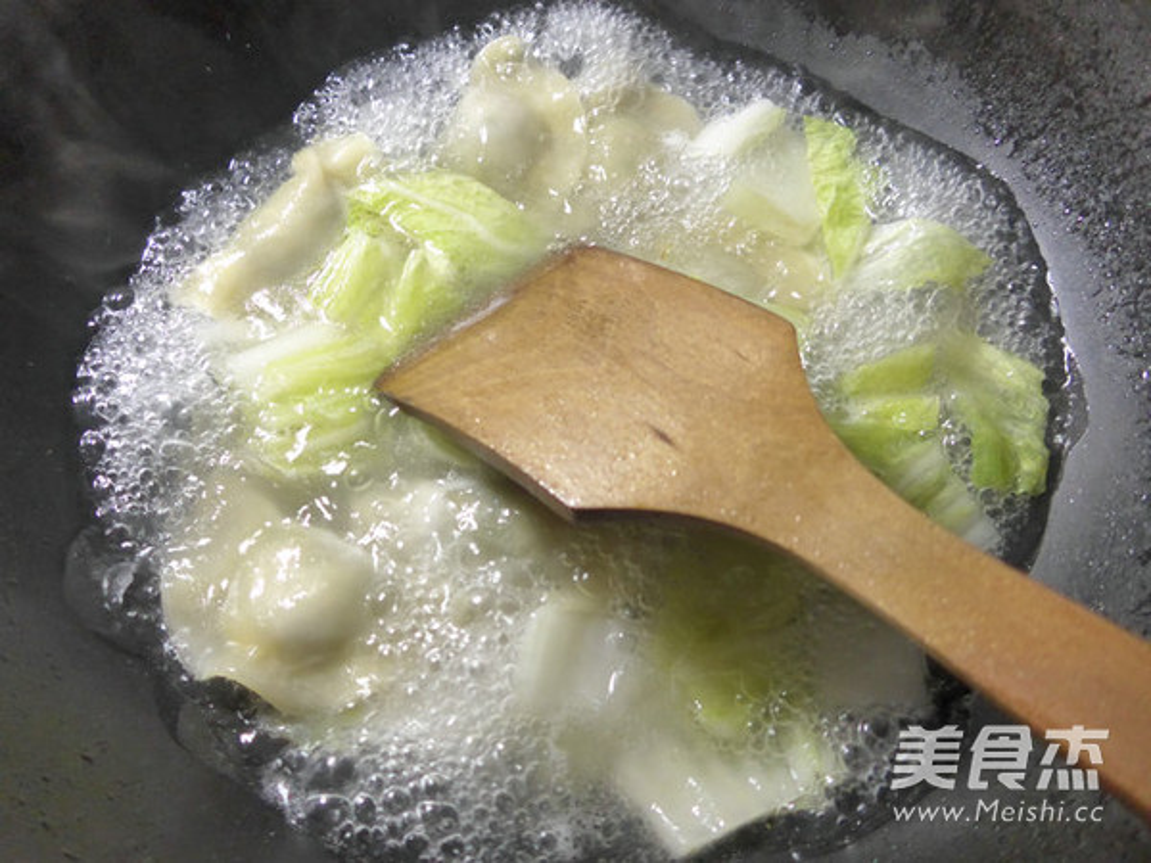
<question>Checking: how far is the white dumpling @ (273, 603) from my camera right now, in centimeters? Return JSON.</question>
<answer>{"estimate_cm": 41.6}</answer>
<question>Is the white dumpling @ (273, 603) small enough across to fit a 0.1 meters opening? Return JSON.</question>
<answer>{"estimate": true}</answer>
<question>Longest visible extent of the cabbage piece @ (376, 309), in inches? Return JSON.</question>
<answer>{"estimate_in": 3.9}</answer>
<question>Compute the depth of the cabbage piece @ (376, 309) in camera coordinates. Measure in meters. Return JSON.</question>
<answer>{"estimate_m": 0.457}</answer>
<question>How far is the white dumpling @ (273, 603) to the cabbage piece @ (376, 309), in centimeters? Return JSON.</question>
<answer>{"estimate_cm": 9.2}</answer>
